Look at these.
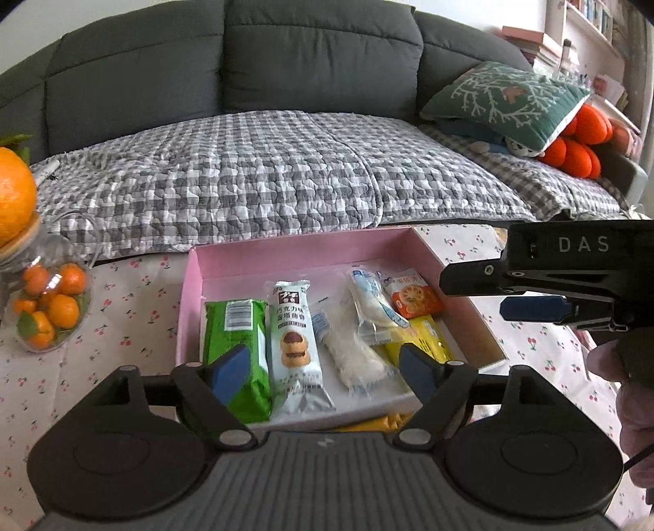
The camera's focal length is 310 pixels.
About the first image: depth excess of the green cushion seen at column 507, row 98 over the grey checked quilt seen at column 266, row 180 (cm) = 17
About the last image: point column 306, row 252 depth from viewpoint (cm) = 33
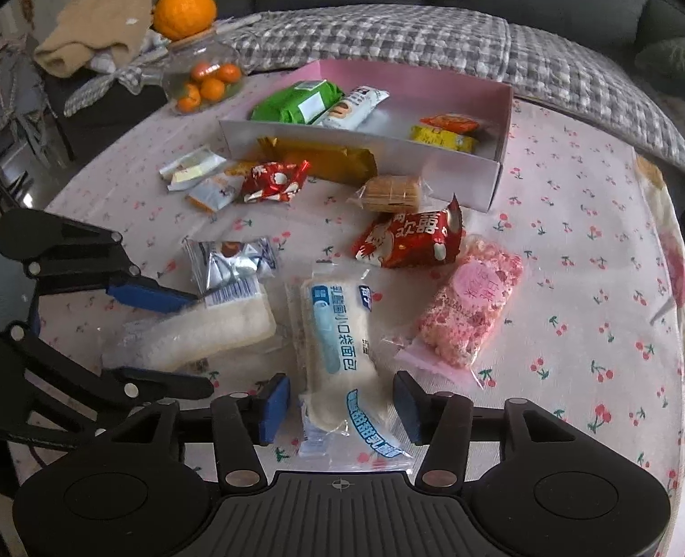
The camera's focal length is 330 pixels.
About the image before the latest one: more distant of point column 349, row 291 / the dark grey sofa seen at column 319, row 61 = dark grey sofa seen at column 319, row 61
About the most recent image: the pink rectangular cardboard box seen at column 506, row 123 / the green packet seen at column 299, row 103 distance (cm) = 19
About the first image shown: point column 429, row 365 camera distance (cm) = 11
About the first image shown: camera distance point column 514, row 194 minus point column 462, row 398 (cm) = 41
